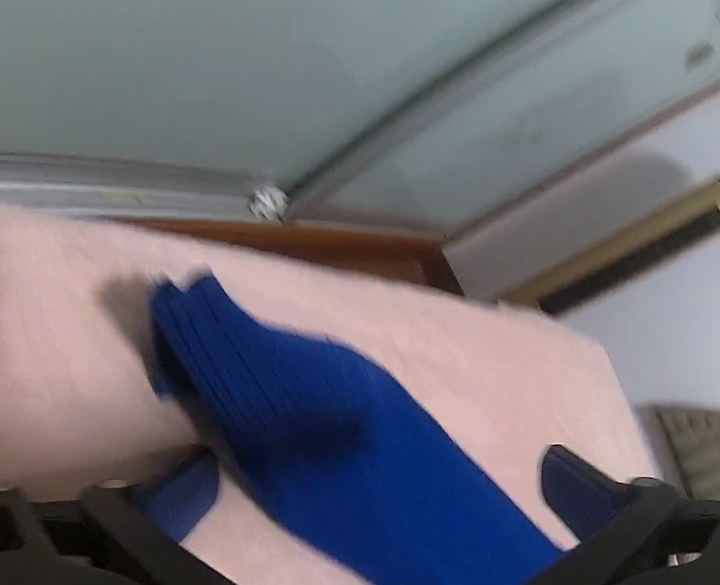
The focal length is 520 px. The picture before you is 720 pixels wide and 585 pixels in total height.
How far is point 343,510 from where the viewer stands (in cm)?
15.5

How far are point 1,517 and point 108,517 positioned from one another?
2.6 centimetres

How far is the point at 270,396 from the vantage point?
145 millimetres

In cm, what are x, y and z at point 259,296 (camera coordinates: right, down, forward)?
(-3.6, 0.1, 18.4)

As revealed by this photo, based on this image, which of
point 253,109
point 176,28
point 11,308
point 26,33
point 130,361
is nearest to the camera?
point 11,308

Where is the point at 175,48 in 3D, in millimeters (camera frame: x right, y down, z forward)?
(-201, -267, 495)

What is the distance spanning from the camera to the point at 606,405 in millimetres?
575

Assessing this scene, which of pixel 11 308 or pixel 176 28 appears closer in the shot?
pixel 11 308

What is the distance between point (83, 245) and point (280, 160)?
0.72m

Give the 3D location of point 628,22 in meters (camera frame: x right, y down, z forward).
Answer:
(0.442, -0.464, 0.701)

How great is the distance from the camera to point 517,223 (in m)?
1.51

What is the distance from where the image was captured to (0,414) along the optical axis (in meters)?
0.10

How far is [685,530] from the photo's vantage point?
0.255ft

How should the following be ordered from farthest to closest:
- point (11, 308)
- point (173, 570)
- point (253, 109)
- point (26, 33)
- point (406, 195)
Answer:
point (406, 195) → point (253, 109) → point (26, 33) → point (11, 308) → point (173, 570)

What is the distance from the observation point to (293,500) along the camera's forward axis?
0.477 feet

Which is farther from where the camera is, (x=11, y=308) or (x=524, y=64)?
(x=524, y=64)

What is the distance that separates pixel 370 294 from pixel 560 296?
3.563 ft

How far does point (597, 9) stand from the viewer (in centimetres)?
62.9

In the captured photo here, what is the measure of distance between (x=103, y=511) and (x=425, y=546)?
0.13 metres

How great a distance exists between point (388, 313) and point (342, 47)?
1.601ft

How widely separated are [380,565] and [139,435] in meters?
0.09

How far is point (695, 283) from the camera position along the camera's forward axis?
1.25 metres

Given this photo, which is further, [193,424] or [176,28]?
[176,28]
